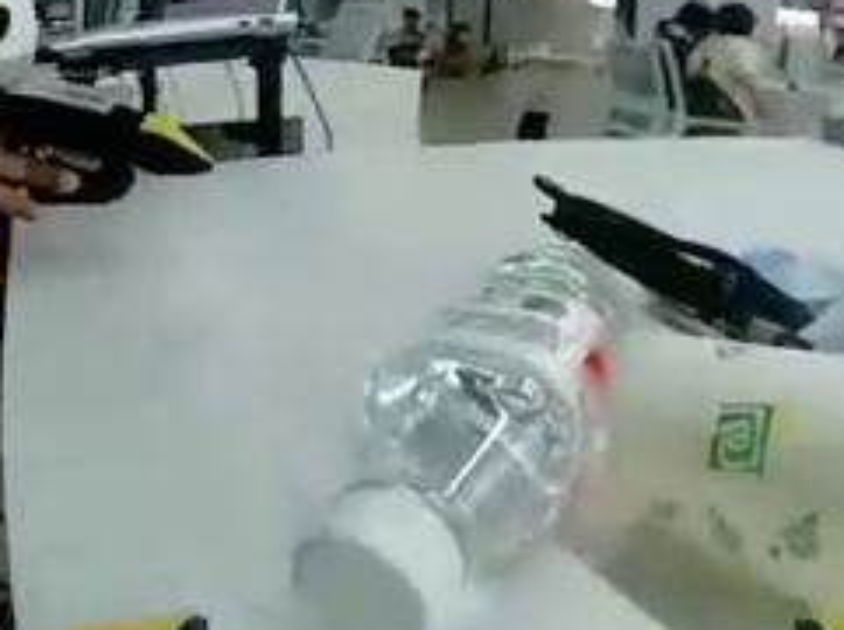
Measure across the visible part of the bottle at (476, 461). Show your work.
Physical span ≈ 6.0 cm
Edge pixels: (383, 365), (544, 531)
Span in the image = √((544 − 383)² + (531 − 365)²) = 231 px
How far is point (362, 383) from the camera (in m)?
0.290
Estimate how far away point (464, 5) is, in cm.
508.8
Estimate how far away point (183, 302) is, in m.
0.355
